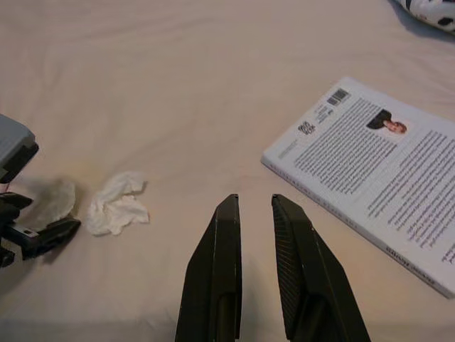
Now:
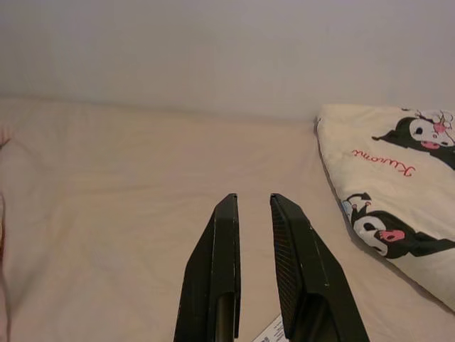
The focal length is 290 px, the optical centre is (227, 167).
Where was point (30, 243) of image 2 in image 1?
[23, 92]
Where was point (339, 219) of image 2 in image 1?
[388, 10]
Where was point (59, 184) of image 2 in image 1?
[45, 40]
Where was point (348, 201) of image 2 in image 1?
out of view
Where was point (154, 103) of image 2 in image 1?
out of view
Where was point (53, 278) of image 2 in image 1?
[53, 115]
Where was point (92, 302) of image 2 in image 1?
[98, 128]
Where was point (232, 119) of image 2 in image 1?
out of view
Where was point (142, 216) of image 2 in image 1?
[142, 50]
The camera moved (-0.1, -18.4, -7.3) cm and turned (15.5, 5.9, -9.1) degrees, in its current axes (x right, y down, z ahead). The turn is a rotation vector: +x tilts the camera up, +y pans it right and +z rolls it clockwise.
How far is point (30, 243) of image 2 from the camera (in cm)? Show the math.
Same point in image 1: (23, 92)
Lens distortion: small
Corrected for the turn = (23, 92) rotated by (-15.5, -5.9, 9.1) degrees = (-4, 135)
Disparity in y = 135 - 243 = -108 px
Pixels from centre = 135 - 167 = -32 px
Depth = (focal length * move down - pixels from centre * move ahead) / disparity = (290 * (-18.4) - (-32) * (-7.3)) / (-108) = (-5336 - 233.6) / (-108) = -5569.6 / (-108) = 51.6 cm
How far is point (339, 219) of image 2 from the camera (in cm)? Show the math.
Same point in image 1: (388, 10)
Lens distortion: small
Corrected for the turn = (388, 10) rotated by (-15.5, -5.9, 9.1) degrees = (353, 126)
Disparity in y = 126 - 219 = -93 px
Pixels from centre = 126 - 167 = -41 px
Depth = (focal length * move down - pixels from centre * move ahead) / disparity = (290 * (-18.4) - (-41) * (-7.3)) / (-93) = (-5336 - 299.3) / (-93) = -5635.3 / (-93) = 60.6 cm
